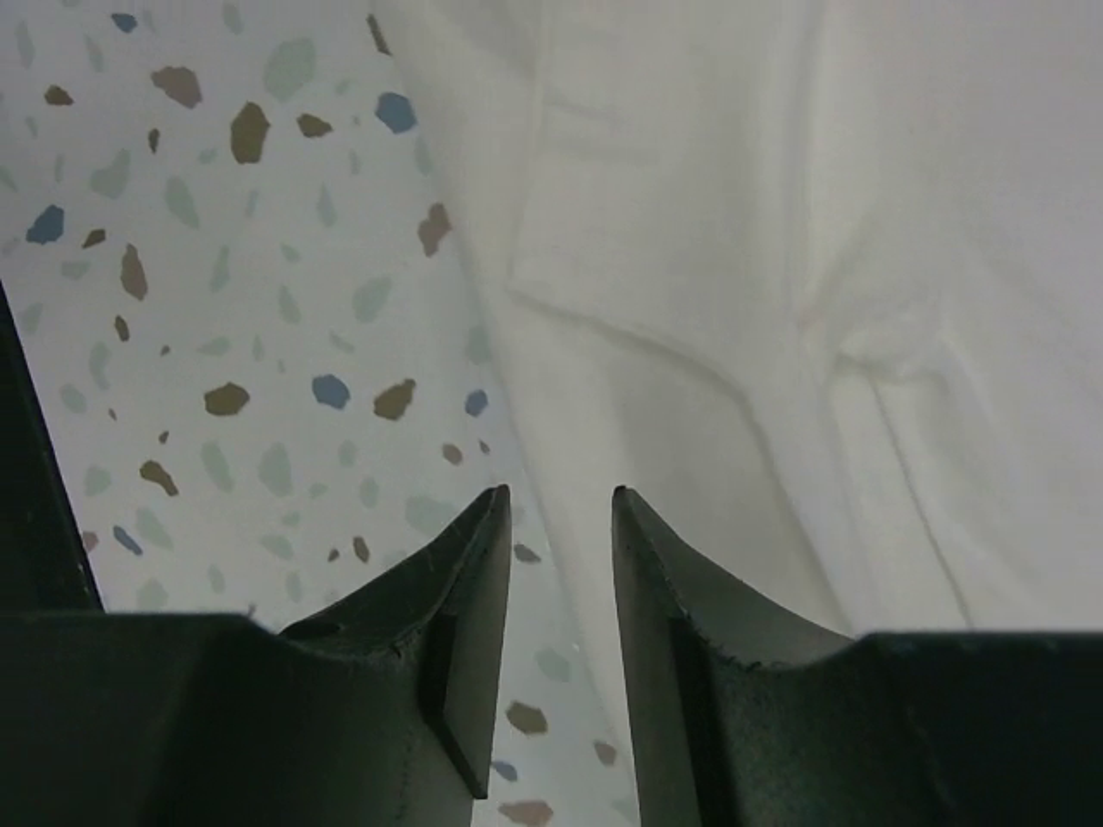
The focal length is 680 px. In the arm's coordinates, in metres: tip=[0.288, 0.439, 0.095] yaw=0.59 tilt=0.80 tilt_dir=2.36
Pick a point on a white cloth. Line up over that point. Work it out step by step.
White cloth: pixel (783, 242)
Where the gripper would land: (610, 453)
Offset right in the picture ≈ 0.054 m
Offset up in the picture ≈ 0.068 m
Picture right, in the arm's axes = (cos(yaw), sin(yaw)) = (cos(0.59), sin(0.59)) = (0.831, 0.556)
Picture up, in the arm's axes = (-sin(yaw), cos(yaw)) = (-0.556, 0.831)
Move = offset right × picture right + offset up × picture up = 0.054 × (0.831, 0.556) + 0.068 × (-0.556, 0.831) = (0.007, 0.087) m
New position = tip + move = (0.288, 0.439) + (0.007, 0.087) = (0.295, 0.526) m
Length of the move = √(0.007² + 0.087²) = 0.087 m
Lined up already (within 0.02 m)? 0.087 ≥ 0.02, so no
